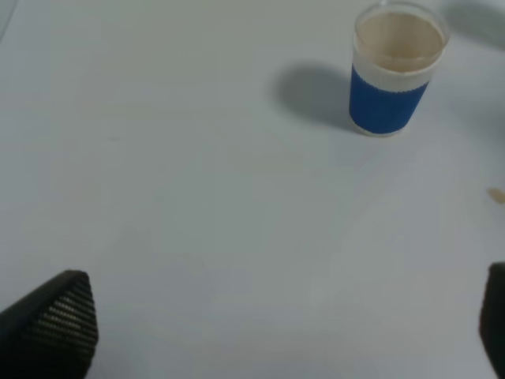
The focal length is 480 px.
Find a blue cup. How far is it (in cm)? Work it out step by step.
Position in the image: (392, 71)
Edge pixels: (352, 65), (434, 71)
Size in the image = sqrt((434 - 352)^2 + (71 - 65)^2) = 82 px
True size ≈ 6.2 cm
Distance = focal length * true size / size in the image = 480 * 6.2 / 82 = 36.3 cm
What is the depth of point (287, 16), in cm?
52.9
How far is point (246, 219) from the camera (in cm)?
38.1
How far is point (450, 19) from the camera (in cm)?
52.1
